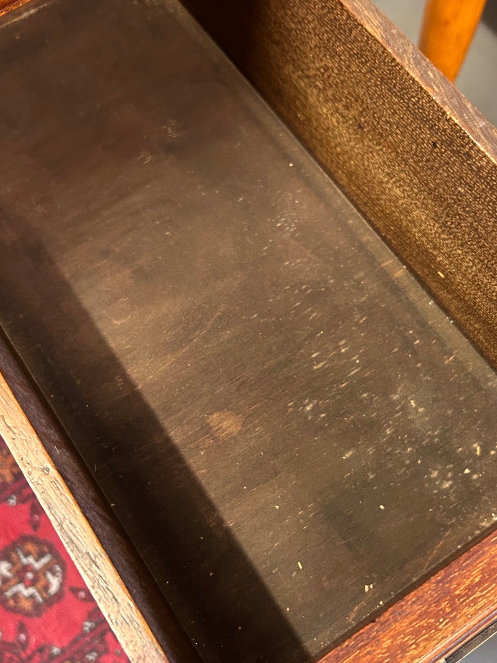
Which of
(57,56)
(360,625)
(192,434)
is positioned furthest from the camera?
(57,56)

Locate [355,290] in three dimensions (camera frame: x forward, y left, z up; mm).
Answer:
(746, -99, 37)

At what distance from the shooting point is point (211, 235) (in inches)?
30.7

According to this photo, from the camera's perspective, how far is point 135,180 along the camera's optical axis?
0.80m

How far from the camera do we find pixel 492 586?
1.47 feet

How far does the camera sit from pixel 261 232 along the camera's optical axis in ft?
2.55

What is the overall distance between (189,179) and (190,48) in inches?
6.5

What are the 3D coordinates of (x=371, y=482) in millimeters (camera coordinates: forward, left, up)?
(666, -102, -125)

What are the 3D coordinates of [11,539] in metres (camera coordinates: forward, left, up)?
(1.07, 0.31, -0.28)

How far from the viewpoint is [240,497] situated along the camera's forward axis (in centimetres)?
67

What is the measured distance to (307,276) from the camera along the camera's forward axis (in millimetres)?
756

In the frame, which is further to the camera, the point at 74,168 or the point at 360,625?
the point at 74,168

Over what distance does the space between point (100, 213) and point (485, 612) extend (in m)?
0.52

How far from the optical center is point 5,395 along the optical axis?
0.54m

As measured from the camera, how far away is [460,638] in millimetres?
457

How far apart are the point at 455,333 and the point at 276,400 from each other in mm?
171

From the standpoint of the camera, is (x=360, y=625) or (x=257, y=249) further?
(x=257, y=249)

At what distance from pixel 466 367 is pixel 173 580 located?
0.31 metres

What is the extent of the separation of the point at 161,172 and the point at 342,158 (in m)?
0.18

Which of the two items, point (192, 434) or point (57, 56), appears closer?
point (192, 434)

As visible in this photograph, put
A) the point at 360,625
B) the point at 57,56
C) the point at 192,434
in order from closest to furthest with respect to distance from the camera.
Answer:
the point at 360,625, the point at 192,434, the point at 57,56

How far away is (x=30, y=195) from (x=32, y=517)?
1.59 feet

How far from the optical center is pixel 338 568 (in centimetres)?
64
